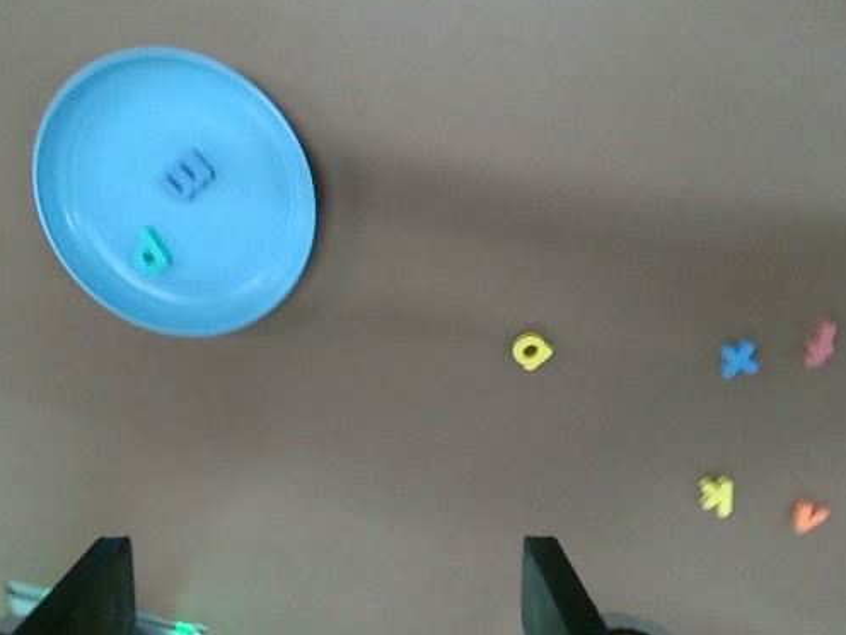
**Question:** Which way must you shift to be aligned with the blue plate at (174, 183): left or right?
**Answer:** My answer: left.

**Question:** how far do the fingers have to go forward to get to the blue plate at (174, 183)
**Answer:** The blue plate at (174, 183) is 31.1 centimetres ahead.

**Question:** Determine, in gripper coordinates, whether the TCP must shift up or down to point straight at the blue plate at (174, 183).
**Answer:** It's up in the gripper's frame.

